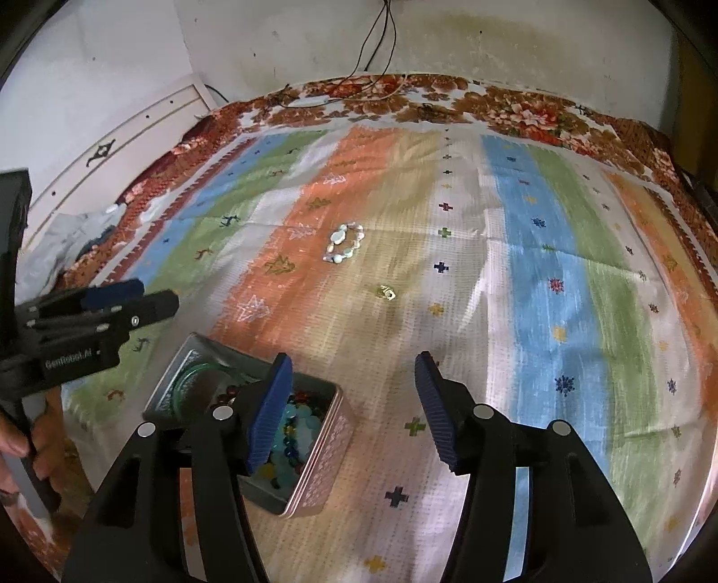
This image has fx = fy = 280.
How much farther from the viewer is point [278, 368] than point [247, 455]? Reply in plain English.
Point [278, 368] sits deeper in the scene than point [247, 455], by 42mm.
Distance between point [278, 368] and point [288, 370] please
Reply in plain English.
The segment joining point [278, 368] and point [288, 370] has a length of 10mm.
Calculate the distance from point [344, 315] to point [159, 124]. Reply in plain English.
A string stretched from point [344, 315] to point [159, 124] would measure 1147mm.
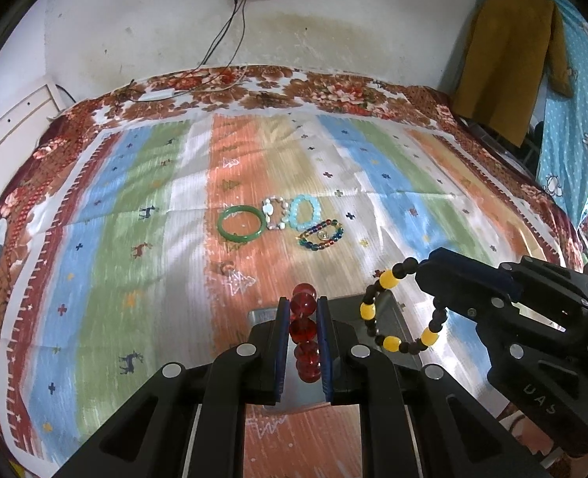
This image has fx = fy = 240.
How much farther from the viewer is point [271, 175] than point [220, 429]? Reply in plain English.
Point [271, 175] sits deeper in the scene than point [220, 429], by 401mm.
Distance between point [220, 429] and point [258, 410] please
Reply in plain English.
The segment joining point [220, 429] and point [258, 410] has a length of 191mm.
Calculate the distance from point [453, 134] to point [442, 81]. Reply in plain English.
A string stretched from point [453, 134] to point [442, 81] would measure 482mm.
